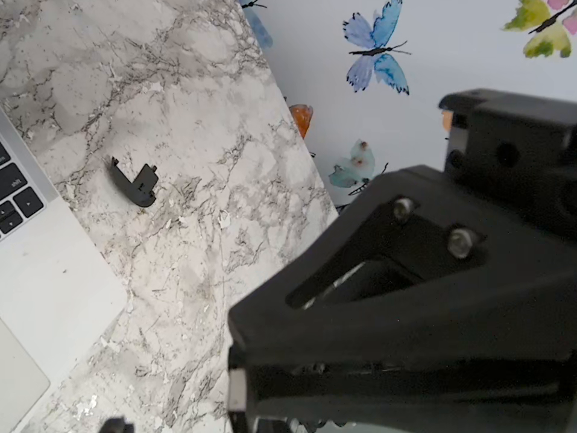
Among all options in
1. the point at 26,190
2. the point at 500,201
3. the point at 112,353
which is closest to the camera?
the point at 500,201

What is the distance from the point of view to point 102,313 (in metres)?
0.282

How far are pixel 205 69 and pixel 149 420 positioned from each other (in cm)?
38.2

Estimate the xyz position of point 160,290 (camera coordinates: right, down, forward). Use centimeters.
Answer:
(-11.6, 6.3, 35.0)

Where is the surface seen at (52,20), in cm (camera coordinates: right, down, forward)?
(-20.5, -16.1, 31.5)

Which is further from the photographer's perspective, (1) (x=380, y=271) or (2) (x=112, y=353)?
(2) (x=112, y=353)

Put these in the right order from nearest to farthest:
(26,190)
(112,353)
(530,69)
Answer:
(26,190) < (112,353) < (530,69)

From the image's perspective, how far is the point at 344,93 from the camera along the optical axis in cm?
73.0

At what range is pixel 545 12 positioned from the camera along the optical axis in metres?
0.615

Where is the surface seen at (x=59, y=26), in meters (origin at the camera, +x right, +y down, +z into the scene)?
(-0.202, -0.158, 0.320)

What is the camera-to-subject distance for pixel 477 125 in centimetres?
13.1

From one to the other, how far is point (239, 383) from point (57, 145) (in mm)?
275

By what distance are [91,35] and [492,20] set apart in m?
0.541

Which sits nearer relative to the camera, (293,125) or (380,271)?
(380,271)

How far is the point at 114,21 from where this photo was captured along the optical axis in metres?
0.383

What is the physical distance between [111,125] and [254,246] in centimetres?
22.6

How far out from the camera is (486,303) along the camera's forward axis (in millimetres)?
96

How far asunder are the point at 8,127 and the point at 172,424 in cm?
25.5

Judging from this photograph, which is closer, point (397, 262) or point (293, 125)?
point (397, 262)

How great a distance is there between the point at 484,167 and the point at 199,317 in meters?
0.310

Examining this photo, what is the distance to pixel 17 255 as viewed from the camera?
0.775 ft

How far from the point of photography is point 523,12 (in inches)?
24.49

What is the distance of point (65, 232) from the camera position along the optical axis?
10.63 inches
